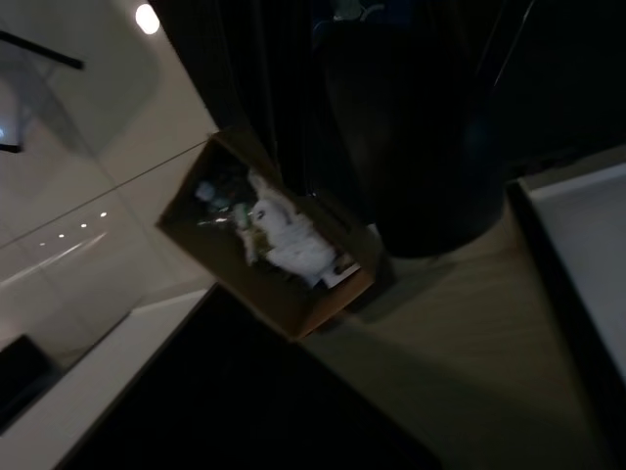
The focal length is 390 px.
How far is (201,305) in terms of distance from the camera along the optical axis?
94.2 cm

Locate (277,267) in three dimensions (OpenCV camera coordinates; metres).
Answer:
(-0.082, 0.063, 0.947)

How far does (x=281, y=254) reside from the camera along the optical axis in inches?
32.08

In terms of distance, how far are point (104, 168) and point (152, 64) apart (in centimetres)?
36.5

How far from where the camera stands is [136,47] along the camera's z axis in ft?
3.044

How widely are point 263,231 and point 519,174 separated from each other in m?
0.531

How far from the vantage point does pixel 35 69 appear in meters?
1.039

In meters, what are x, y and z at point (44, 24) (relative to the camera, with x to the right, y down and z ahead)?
(-0.672, -0.549, 0.968)

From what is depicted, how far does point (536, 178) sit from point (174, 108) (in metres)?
0.843

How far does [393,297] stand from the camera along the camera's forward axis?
3.036 feet

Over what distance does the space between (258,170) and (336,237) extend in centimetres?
20.0

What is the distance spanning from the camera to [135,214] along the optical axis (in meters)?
1.173

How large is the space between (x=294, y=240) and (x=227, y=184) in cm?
19.1

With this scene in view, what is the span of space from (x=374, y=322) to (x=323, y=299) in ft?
0.505

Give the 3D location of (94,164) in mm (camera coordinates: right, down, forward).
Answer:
(-638, -231, 1131)

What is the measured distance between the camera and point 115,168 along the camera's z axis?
3.663 feet

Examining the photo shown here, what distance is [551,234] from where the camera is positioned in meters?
0.592

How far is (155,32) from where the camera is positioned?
35.43 inches
